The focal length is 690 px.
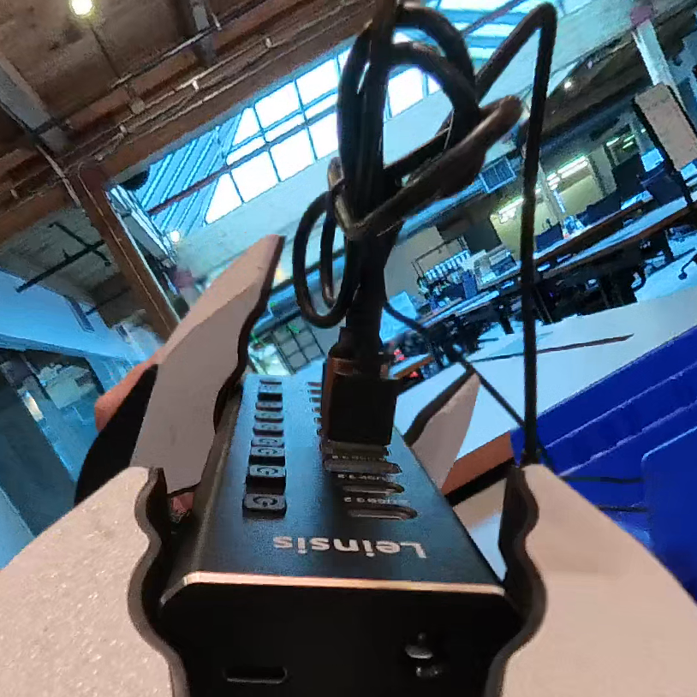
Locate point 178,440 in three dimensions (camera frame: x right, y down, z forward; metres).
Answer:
(-0.055, 0.031, 0.220)

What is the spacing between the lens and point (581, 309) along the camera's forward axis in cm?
501.6

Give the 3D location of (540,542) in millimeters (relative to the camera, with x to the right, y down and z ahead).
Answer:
(29, 30, 100)

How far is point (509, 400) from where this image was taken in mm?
1088

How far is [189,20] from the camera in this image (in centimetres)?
507.0

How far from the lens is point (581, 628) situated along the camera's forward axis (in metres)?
0.082

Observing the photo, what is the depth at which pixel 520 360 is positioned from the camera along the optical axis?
1.402 meters

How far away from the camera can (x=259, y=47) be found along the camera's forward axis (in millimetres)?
5516

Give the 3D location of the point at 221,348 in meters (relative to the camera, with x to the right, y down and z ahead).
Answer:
(-0.040, 0.003, 0.221)

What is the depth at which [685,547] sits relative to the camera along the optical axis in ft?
1.150

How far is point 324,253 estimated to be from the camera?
0.204 meters

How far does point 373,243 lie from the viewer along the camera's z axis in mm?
149
